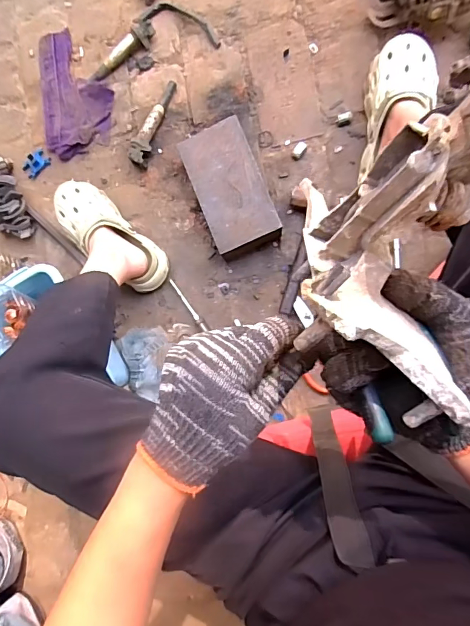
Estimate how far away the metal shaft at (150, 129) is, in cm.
84.1
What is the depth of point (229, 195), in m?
0.741
